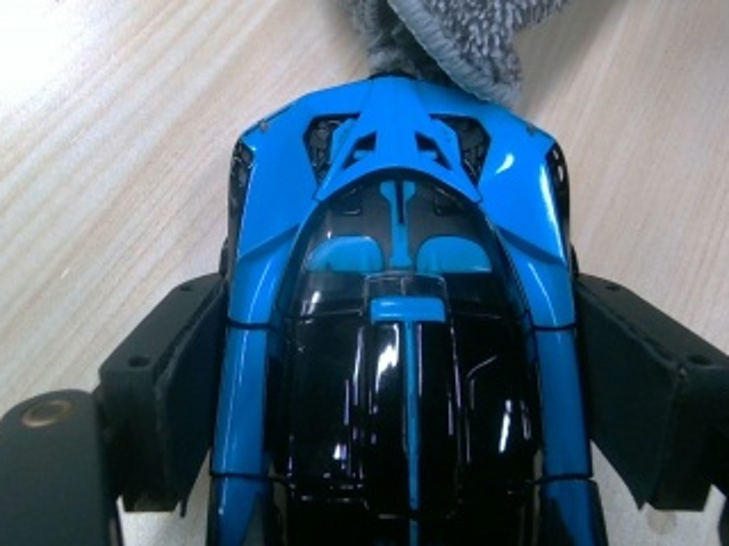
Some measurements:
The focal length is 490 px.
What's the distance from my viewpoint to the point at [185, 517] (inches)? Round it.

The distance between the lens and the point at [185, 517] is 3 in.

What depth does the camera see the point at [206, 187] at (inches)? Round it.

The distance between the lens and the point at [206, 187] is 5 in.

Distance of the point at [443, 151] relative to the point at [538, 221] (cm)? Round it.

Between the point at [538, 221] and the point at [443, 151], the distance is 2 cm.

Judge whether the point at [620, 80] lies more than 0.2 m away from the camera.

nope

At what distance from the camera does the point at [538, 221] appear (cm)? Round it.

The distance from the camera to the point at [538, 221] is 8 cm.

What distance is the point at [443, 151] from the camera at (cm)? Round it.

The estimated depth of the point at [443, 151] from the camera is 9 cm.

